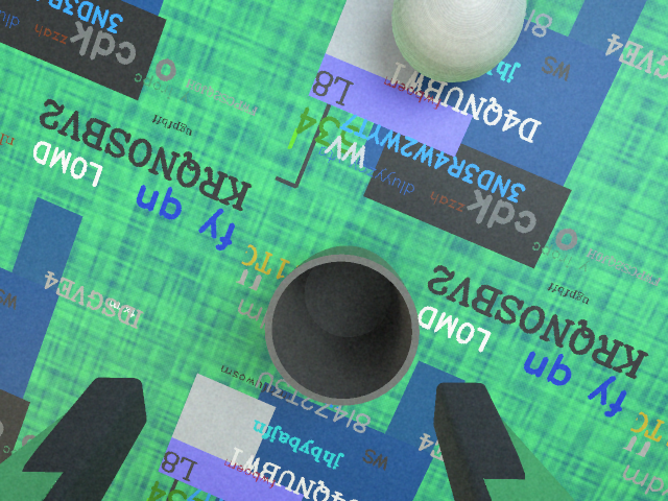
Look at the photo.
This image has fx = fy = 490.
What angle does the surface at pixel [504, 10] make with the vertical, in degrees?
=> ~54°
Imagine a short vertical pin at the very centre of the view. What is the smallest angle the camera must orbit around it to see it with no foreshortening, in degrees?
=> ~83°
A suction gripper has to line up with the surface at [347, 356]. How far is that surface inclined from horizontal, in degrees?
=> ~86°
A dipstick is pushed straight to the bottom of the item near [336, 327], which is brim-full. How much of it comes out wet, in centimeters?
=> ~8.3 centimetres
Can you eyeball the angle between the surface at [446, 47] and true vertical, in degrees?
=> ~40°
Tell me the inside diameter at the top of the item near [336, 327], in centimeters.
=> ~6.2 centimetres
